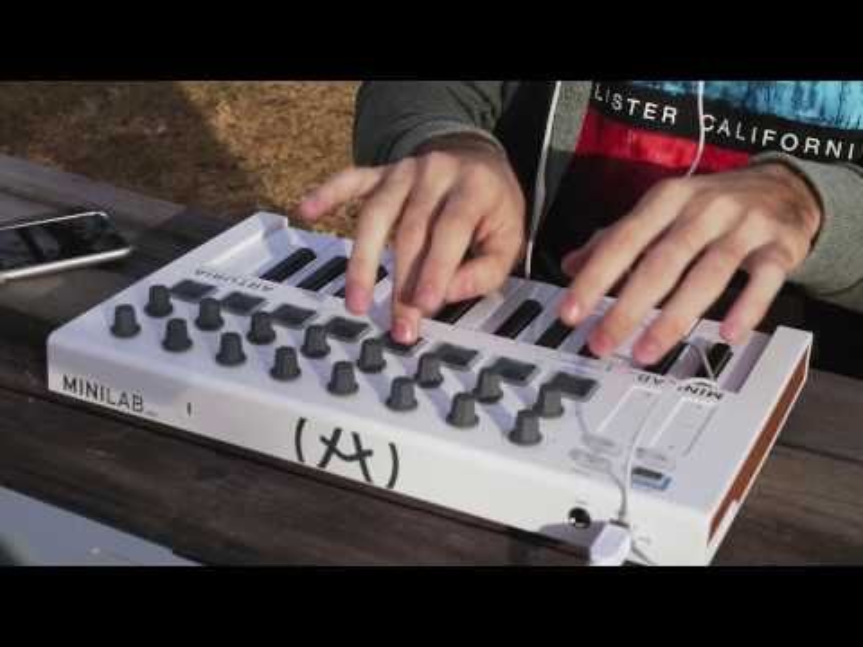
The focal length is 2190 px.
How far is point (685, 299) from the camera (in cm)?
100.0
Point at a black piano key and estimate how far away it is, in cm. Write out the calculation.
Position in the image: (290, 265)
Edge pixels: (265, 279), (313, 252)
Size in pixels = sqrt((313 - 265)^2 + (279 - 252)^2) = 55 px
Real size: about 2.9 cm
Depth = focal length * real size / size in pixels = 2190 * 2.9 / 55 = 115.5 cm
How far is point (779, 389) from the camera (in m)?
1.018
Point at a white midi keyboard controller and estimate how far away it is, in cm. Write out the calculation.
Position in the image: (441, 392)
Edge pixels: (53, 333), (765, 457)
Size in pixels = sqrt((765 - 53)^2 + (457 - 333)^2) = 723 px
Real size: about 33.6 cm
Depth = focal length * real size / size in pixels = 2190 * 33.6 / 723 = 101.8 cm
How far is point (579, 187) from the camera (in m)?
1.356
